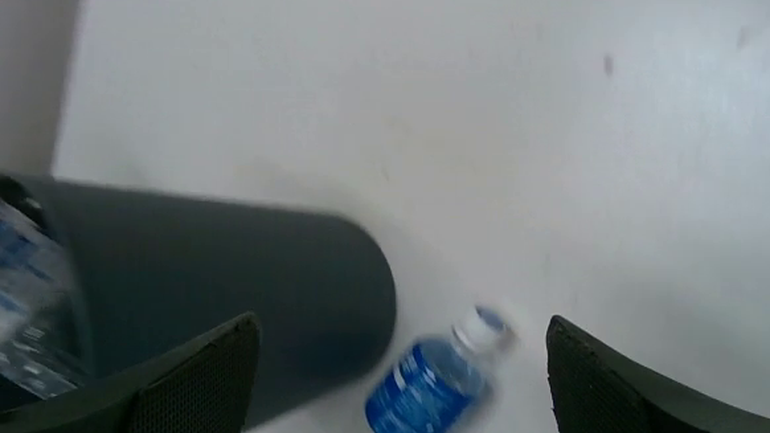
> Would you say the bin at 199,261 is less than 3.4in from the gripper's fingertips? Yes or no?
no
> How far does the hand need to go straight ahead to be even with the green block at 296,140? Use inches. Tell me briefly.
I don't see a green block.
